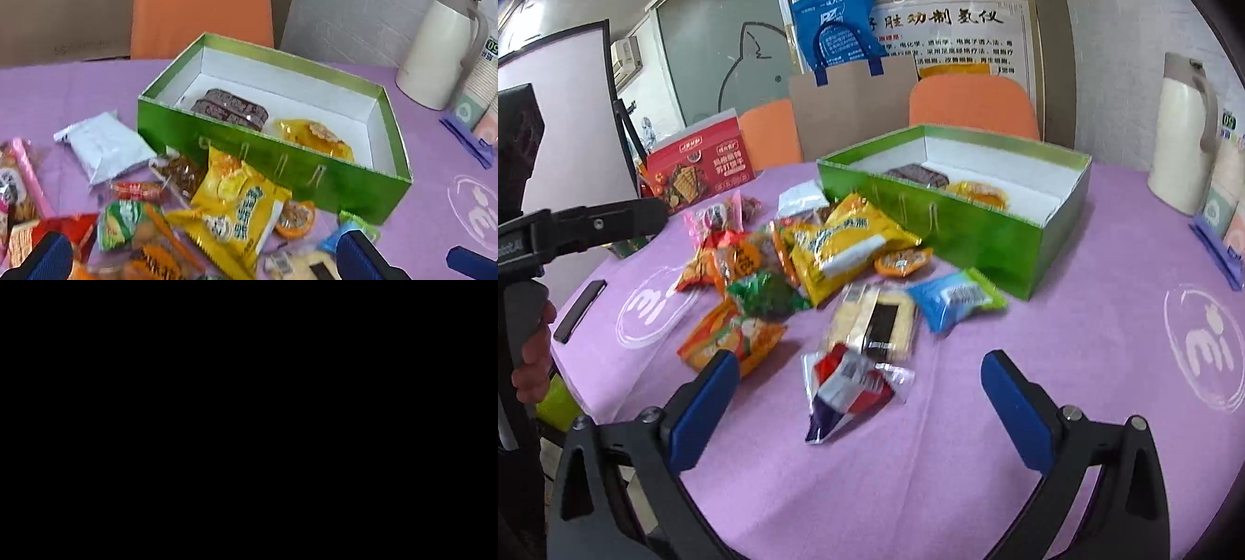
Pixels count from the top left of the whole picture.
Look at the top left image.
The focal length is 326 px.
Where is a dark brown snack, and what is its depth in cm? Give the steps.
Position in the image: (229, 105)
Endpoints: (199, 98), (267, 119)
Size in the image = sqrt((267 - 199)^2 + (119 - 98)^2) = 71 px
True size: about 8.2 cm
Depth = focal length * true size / size in the image = 326 * 8.2 / 71 = 37.7 cm
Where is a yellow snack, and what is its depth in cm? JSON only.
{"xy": [313, 134], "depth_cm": 33.1}
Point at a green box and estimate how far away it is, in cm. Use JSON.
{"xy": [288, 163], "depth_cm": 28.7}
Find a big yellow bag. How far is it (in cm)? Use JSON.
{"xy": [234, 202], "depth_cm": 25.1}
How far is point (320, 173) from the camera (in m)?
0.280
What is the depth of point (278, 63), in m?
0.445
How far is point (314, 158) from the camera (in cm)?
27.2
